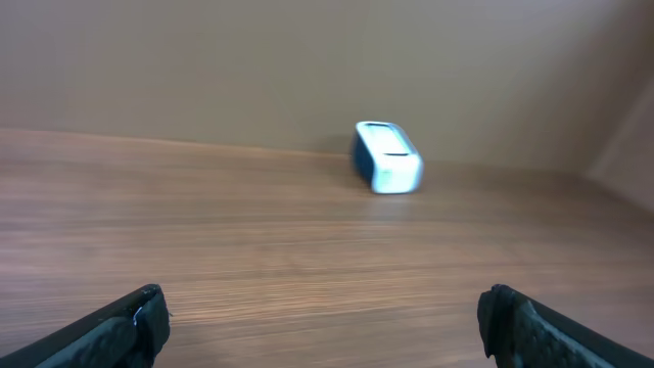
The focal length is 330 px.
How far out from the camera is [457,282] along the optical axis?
40.3 centimetres

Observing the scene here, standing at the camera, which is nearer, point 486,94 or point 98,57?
point 98,57

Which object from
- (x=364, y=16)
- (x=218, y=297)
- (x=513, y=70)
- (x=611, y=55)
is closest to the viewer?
(x=218, y=297)

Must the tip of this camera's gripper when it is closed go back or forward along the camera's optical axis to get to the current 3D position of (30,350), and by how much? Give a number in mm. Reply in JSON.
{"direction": "back", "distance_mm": 36}

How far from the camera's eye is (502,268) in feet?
1.47

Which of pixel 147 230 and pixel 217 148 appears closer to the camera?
pixel 147 230

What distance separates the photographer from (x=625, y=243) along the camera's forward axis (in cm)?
59.6

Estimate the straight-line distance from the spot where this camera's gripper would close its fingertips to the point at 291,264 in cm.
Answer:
28.6

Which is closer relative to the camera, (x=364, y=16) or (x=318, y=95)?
(x=364, y=16)

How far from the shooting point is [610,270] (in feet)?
1.65

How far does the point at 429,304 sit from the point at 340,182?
0.26 meters

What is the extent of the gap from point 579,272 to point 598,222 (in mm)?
253

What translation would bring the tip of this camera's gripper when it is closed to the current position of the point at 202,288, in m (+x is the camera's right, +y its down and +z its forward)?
(-0.119, 0.066, 0.223)

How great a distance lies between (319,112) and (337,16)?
167 millimetres

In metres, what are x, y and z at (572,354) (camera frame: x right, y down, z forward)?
(0.047, 0.033, 0.063)

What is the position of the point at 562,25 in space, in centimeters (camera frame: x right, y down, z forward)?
(47.9, -32.7, 66.9)

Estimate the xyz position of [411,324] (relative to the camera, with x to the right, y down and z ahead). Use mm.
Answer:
(84, 140, 332)

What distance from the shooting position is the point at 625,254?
560 mm

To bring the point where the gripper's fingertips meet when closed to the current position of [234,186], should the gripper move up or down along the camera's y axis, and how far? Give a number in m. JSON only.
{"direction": "up", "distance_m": 0.032}

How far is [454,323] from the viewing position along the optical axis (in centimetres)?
34.5

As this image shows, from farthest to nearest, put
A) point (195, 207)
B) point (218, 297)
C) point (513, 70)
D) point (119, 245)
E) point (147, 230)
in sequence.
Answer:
point (513, 70)
point (195, 207)
point (147, 230)
point (119, 245)
point (218, 297)

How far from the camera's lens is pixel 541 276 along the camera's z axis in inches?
17.73

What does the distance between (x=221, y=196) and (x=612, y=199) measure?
899 millimetres

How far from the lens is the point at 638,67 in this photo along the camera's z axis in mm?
784

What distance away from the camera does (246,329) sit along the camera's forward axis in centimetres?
28.9

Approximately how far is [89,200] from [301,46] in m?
0.39

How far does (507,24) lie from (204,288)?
27.44 inches
